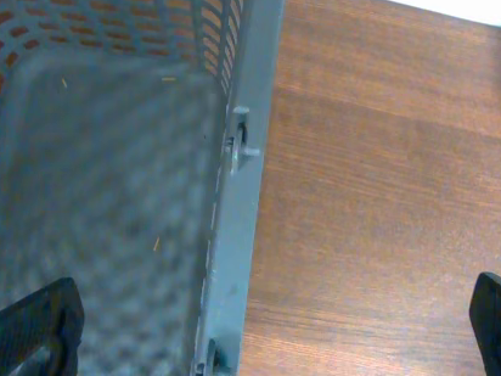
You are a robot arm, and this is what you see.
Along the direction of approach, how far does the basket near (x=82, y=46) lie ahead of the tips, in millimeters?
370mm
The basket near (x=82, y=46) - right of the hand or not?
no
